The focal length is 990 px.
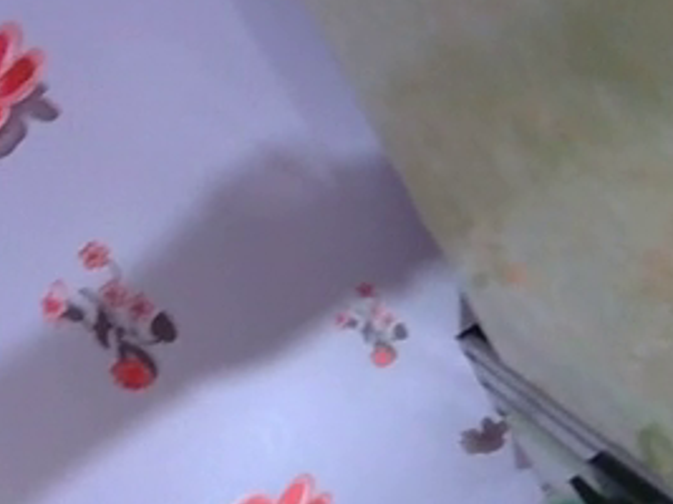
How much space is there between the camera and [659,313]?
1.208 feet

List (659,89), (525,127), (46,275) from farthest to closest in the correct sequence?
(46,275) → (525,127) → (659,89)

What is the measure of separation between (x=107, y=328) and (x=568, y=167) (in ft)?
1.479

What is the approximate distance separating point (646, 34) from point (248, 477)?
0.585 metres

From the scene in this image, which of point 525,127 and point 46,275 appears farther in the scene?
point 46,275

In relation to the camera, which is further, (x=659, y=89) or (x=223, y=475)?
(x=223, y=475)

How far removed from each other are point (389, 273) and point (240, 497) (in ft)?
0.696

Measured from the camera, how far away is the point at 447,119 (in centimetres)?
47.4

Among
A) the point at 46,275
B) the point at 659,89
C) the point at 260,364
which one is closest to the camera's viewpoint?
the point at 659,89

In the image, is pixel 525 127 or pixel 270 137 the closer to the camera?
pixel 525 127

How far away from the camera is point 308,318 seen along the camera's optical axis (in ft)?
2.498

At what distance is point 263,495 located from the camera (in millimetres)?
780

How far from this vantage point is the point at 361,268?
0.763 m

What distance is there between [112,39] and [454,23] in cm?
36.8

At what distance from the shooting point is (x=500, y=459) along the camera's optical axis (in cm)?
82.2

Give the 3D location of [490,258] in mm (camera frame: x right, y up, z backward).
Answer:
(87, -4, -554)

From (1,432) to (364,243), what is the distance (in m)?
0.304

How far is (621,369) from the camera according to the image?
0.450m

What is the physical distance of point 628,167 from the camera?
0.320 m

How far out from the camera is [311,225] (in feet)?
2.455

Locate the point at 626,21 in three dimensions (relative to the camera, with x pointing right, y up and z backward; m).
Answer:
(0.080, 0.064, -0.268)

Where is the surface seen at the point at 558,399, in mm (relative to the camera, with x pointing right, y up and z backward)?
(135, -89, -595)

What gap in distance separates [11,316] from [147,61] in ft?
0.683
